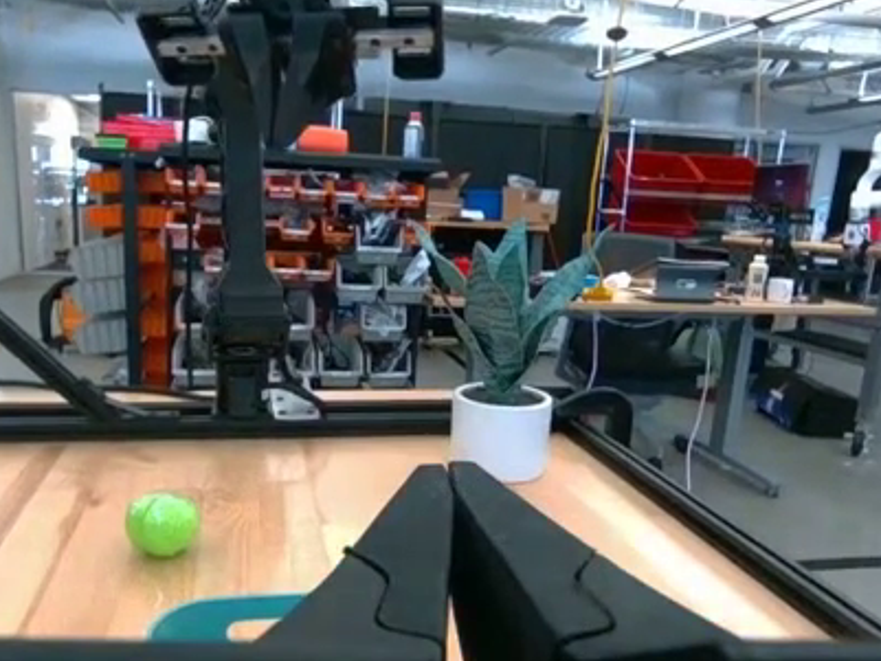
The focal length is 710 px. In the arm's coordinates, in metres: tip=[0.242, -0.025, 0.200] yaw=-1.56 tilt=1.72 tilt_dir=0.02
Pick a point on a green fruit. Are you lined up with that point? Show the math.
Green fruit: pixel (163, 517)
Spot straight below the gripper: below the picture
Error right in the picture ≈ -0.154 m
Error up in the picture ≈ 0.360 m
Picture right, in the arm's axes = (cos(yaw), sin(yaw)) = (cos(-1.56), sin(-1.56)) = (0.011, -1.000)
Picture up, in the arm's axes = (-sin(yaw), cos(yaw)) = (1.000, 0.011)
Move = error right × picture right + error up × picture up = -0.154 × (0.011, -1.000) + 0.360 × (1.000, 0.011) = (0.358, 0.158) m
Goal = tip + move = (0.242, -0.025) + (0.358, 0.158) = (0.600, 0.133) m
Distance to move = √(0.358² + 0.158²) = 0.391 m
Lined up (within 0.02 m)? 0.391 ≥ 0.02, so no
